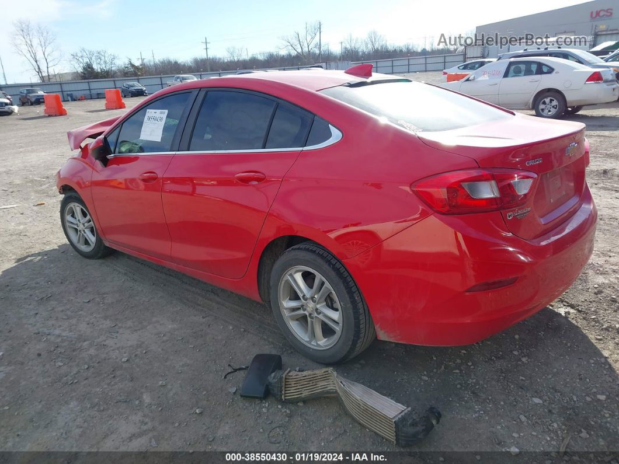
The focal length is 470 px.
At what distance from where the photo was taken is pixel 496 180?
2.24m

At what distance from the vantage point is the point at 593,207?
299 centimetres

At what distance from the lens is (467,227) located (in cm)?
222

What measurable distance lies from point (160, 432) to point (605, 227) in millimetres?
4555

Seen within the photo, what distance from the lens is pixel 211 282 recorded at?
11.5 ft

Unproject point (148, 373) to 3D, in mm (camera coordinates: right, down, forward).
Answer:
(-1022, 895, 2981)

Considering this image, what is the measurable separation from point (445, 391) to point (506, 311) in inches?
24.4

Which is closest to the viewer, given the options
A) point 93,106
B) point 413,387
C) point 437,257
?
point 437,257

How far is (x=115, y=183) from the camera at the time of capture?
4016 mm

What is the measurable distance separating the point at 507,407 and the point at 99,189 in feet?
12.0

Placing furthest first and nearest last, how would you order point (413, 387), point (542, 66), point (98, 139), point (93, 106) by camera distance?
point (93, 106) > point (542, 66) > point (98, 139) > point (413, 387)

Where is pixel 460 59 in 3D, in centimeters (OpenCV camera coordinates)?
(1640, -1879, 5116)

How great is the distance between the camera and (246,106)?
3.20 m

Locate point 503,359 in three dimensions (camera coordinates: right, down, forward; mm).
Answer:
(1190, 780, 2885)

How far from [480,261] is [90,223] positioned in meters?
3.90

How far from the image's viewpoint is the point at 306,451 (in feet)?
7.59

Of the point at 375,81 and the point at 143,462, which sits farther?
the point at 375,81

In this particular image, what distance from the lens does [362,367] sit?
290cm

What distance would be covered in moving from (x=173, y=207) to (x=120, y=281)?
4.23 feet

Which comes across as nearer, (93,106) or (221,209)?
(221,209)

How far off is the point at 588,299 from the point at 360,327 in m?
1.93

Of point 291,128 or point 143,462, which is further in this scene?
point 291,128

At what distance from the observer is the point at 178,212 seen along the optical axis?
346 centimetres
